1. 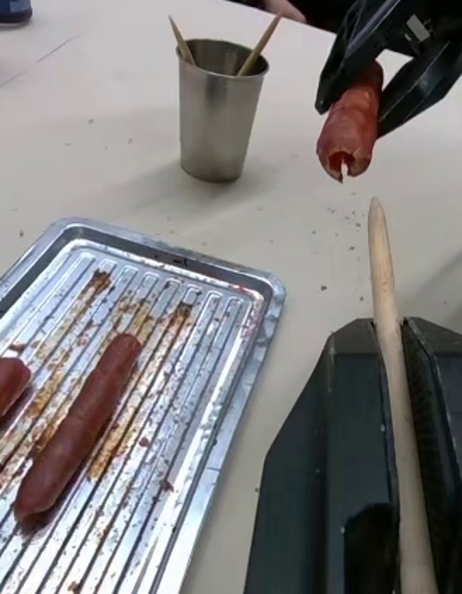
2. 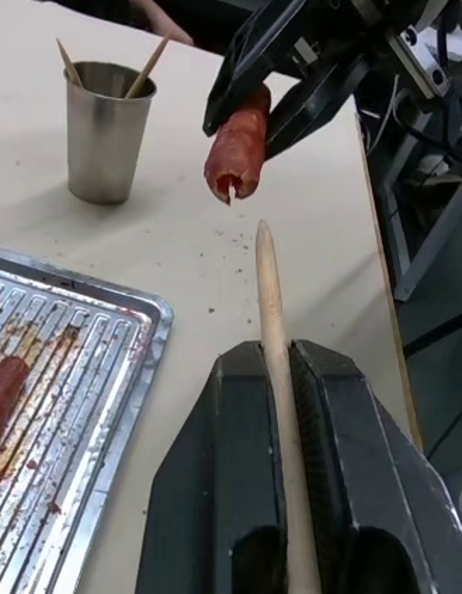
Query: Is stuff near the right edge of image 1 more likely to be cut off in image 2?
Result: No
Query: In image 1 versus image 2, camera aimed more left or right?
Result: Left
